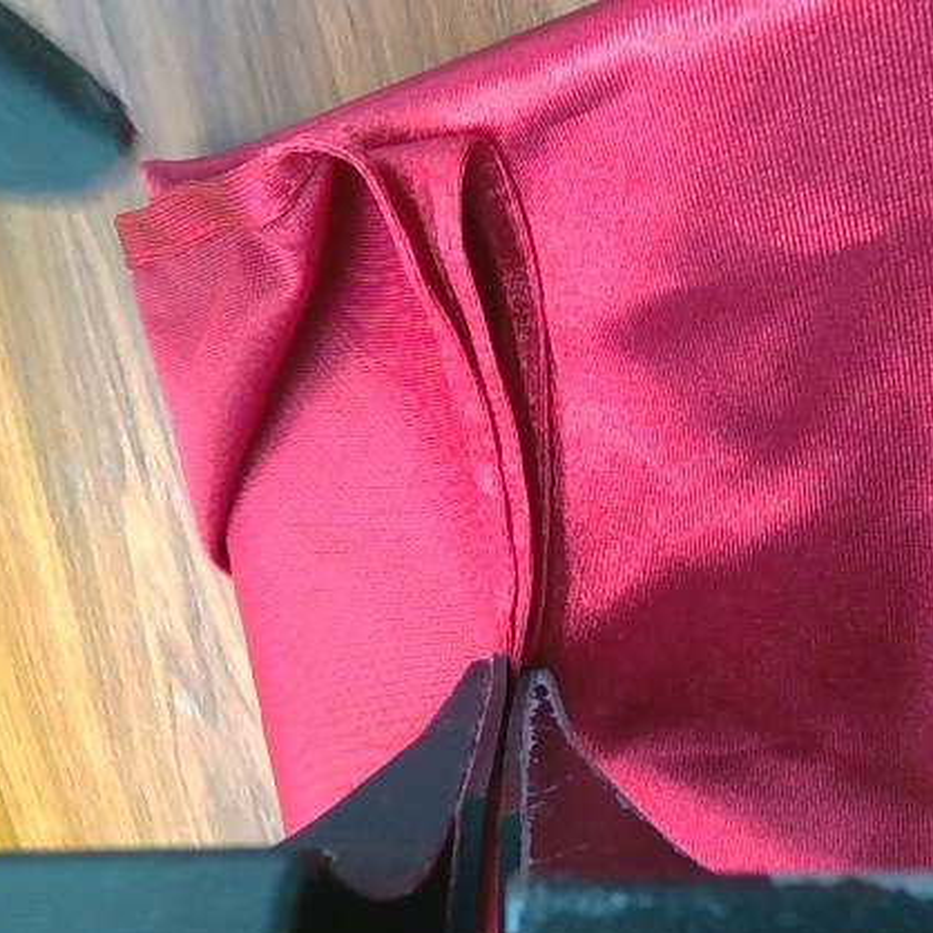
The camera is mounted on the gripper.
- Advance the TCP 0.03 meters along its approach direction: would it remain short of the red cloth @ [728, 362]?
= No
- Is the red cloth located on the left relative to the gripper in this image?
= No
